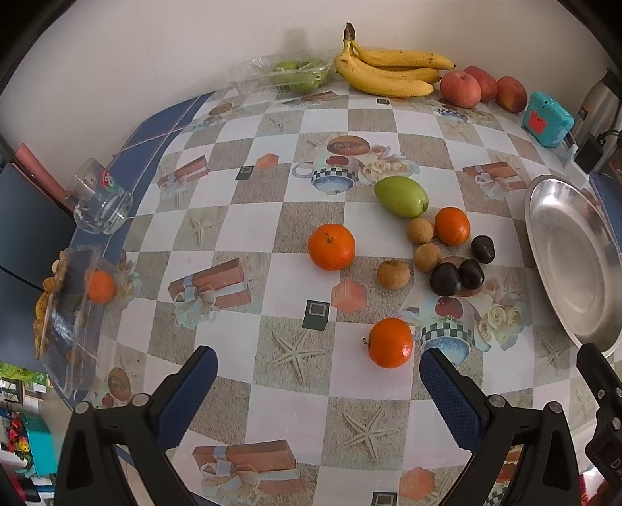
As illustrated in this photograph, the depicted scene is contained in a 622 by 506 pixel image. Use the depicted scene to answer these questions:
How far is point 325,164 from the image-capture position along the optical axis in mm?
275

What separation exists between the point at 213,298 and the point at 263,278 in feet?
0.18

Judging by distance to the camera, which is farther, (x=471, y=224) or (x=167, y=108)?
(x=167, y=108)

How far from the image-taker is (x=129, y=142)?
46.4 cm

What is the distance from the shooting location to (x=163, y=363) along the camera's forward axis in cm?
19.9

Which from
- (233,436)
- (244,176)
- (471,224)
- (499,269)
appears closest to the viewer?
(233,436)

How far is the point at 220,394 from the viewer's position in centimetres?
17.9

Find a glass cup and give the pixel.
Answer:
[100, 197]

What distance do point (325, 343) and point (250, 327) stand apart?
67 millimetres

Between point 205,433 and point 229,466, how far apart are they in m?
0.04

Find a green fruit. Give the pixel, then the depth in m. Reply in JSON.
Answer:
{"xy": [400, 196], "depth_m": 0.204}

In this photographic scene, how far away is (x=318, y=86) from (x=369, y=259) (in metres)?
0.35

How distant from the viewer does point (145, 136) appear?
1.466 ft

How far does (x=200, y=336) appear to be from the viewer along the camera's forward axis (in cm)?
20.7

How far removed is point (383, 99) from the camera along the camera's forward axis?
0.33 meters

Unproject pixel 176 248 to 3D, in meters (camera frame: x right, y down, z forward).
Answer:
(-0.159, -0.008, 0.259)

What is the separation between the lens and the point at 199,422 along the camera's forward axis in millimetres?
168

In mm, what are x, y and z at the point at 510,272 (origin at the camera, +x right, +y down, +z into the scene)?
(199, 14, 184)

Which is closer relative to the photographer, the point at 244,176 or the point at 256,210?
the point at 256,210

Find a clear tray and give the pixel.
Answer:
[70,314]
